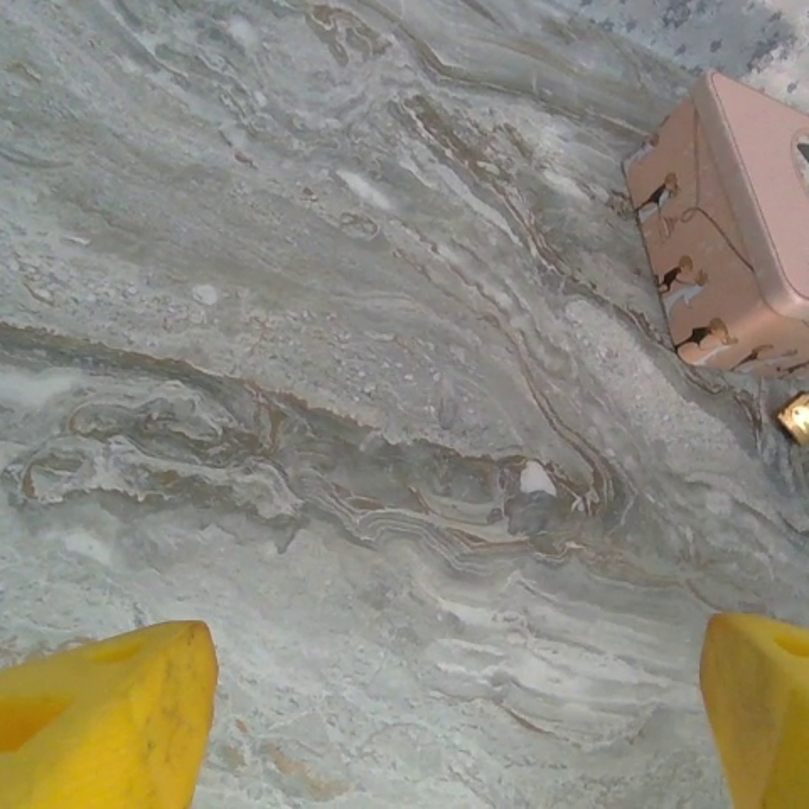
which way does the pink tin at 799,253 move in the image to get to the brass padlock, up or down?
down

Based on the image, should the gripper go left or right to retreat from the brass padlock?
left

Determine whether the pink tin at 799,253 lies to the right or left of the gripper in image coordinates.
right

